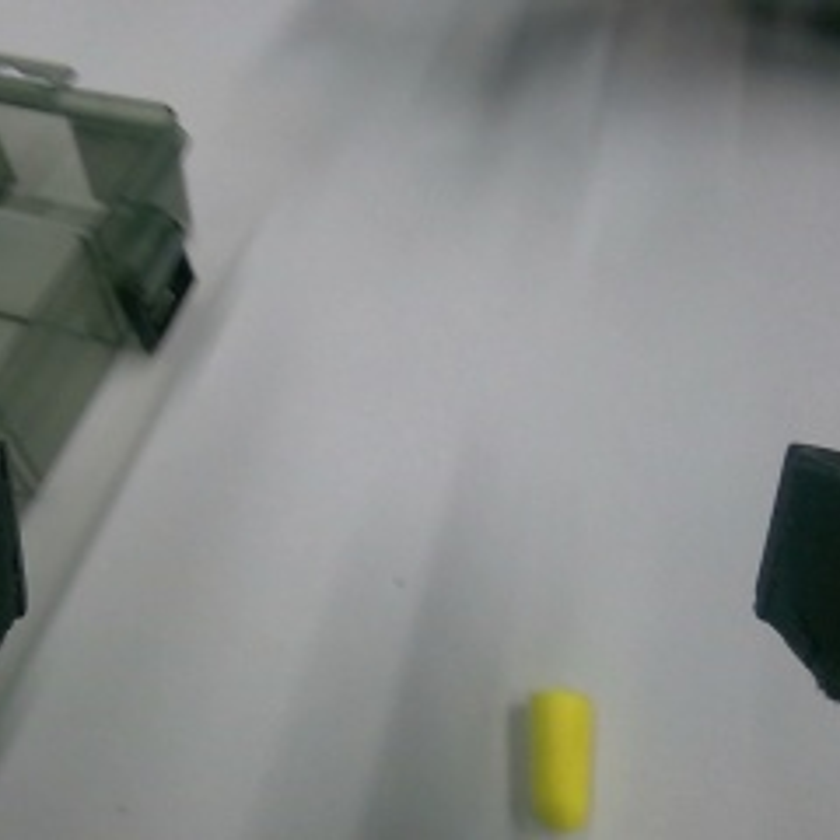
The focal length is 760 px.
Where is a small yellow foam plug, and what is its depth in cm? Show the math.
Pixel: (561, 712)
Opposite edges: (533, 761), (593, 761)
Size in the image = 593 - 533 = 60 px
True size ~ 1.1 cm
Depth = focal length * true size / size in the image = 760 * 1.1 / 60 = 13.9 cm
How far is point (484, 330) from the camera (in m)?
0.21
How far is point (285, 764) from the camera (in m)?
0.15
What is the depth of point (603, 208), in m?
0.24
